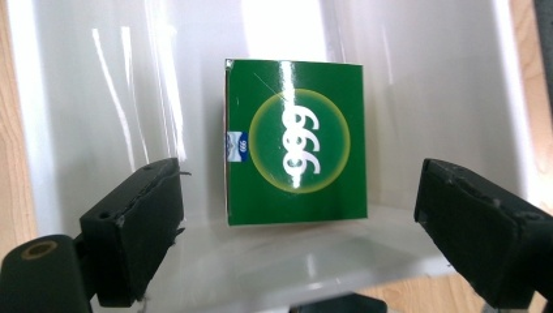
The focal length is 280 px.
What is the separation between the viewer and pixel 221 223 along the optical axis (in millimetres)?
220

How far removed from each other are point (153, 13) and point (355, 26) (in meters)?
0.165

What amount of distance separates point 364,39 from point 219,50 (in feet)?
0.403

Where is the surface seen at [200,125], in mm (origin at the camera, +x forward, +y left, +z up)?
(219, 58, 24)

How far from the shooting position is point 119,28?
0.214 metres

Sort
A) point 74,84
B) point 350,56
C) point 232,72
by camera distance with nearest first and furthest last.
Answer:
1. point 232,72
2. point 74,84
3. point 350,56

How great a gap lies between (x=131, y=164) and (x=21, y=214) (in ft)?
0.263

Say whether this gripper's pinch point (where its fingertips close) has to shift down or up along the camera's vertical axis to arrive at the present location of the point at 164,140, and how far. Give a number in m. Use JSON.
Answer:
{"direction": "up", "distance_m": 0.021}

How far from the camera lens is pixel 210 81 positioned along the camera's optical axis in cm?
22.2

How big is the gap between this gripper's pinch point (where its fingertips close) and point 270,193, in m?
0.036

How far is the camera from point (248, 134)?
0.144m

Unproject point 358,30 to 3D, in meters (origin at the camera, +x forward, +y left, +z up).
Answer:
(0.242, -0.071, 0.109)

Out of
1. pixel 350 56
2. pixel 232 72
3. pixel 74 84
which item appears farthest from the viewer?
pixel 350 56

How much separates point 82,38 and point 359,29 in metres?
0.219

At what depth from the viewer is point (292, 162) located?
147mm

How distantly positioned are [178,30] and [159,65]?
1.24 inches

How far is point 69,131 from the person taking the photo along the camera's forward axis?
0.205m

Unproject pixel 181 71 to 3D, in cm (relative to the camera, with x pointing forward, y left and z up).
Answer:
(21.9, 7.2, 6.7)

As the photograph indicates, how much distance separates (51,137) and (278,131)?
0.173 m

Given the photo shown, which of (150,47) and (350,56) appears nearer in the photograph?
(150,47)

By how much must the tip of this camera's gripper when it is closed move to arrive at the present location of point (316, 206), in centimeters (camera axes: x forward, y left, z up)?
(3.6, -1.2, -1.8)

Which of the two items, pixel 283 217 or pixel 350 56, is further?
pixel 350 56

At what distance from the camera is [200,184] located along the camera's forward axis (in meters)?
0.217

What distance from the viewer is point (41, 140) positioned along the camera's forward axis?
0.202 metres

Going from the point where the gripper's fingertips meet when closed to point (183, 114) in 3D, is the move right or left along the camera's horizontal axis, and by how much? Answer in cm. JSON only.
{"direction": "left", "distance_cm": 8.0}

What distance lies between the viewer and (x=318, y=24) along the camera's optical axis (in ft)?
0.782

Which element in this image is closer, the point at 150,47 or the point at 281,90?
the point at 281,90
